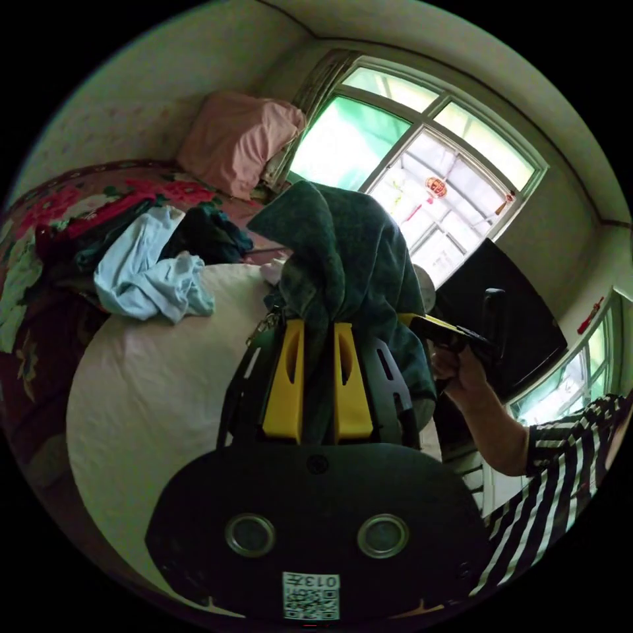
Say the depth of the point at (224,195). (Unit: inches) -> 41.8 inches
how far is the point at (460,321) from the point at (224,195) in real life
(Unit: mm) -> 1888 millimetres
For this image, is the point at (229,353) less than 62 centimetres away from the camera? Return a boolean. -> true
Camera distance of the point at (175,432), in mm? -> 209 millimetres
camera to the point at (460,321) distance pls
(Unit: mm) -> 1039 millimetres
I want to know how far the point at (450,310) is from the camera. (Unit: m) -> 1.078 metres
